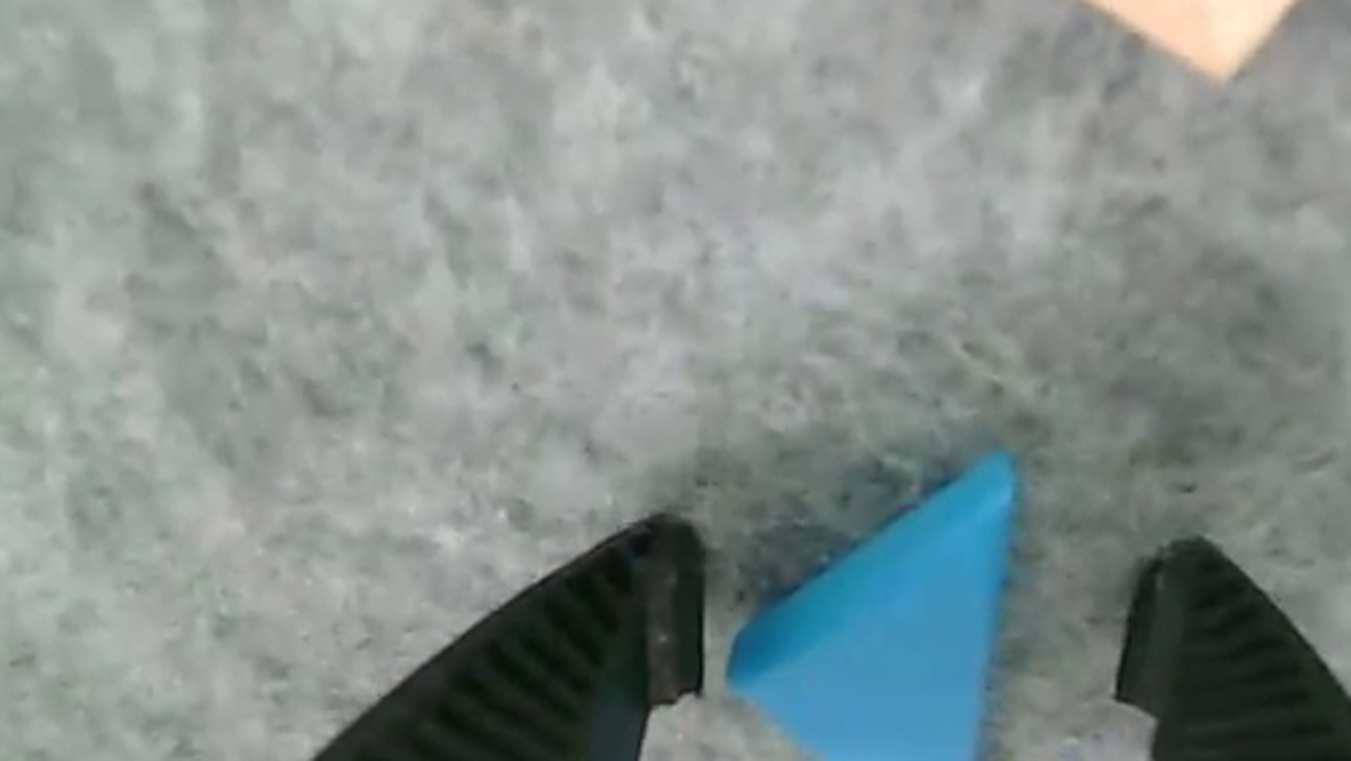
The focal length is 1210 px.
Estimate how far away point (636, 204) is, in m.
0.108
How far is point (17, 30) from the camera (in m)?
0.103
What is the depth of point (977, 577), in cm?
11.9
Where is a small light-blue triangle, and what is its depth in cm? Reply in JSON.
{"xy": [896, 665], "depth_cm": 12.5}
